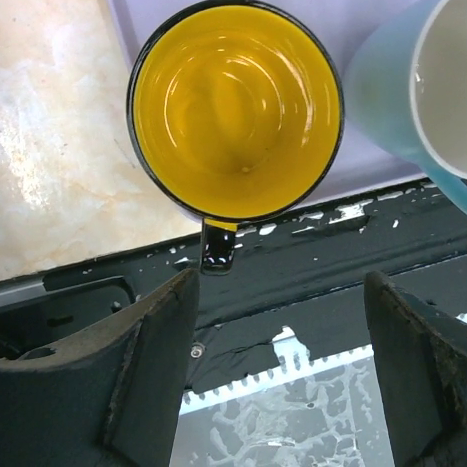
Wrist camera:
Compared with the fingertips, the tray near (339, 14) sits off to the side by 3.4 cm right.
In the gripper's forward direction, the gap from the tips to the tray near (339, 14) measures 16.8 cm.
